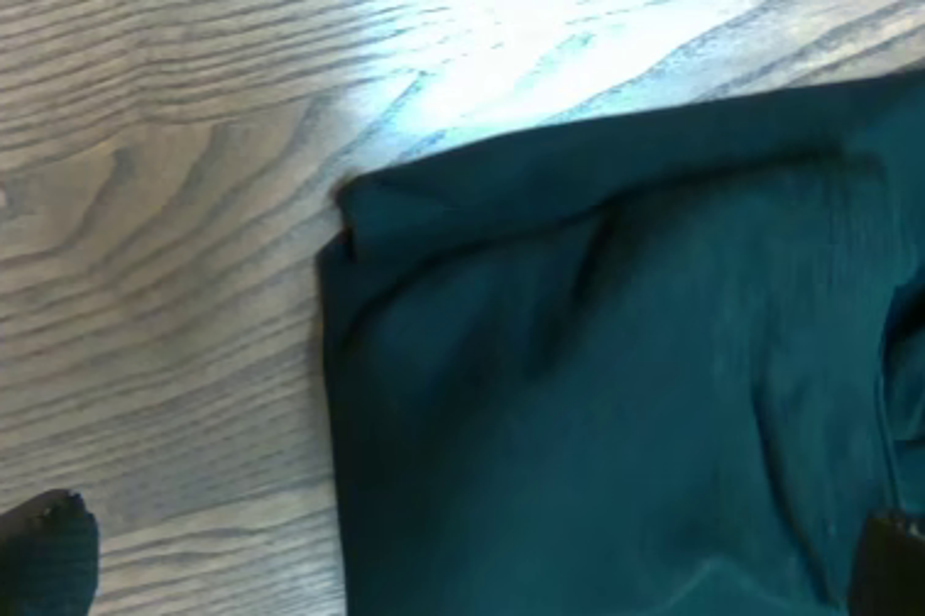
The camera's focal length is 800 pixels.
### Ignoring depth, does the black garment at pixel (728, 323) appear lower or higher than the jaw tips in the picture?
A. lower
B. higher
B.

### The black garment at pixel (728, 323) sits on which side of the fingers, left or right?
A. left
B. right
B.

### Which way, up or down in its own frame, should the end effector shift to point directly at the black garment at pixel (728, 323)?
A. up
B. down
B.

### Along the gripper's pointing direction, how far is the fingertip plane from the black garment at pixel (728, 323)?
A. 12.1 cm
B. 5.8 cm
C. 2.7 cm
A.

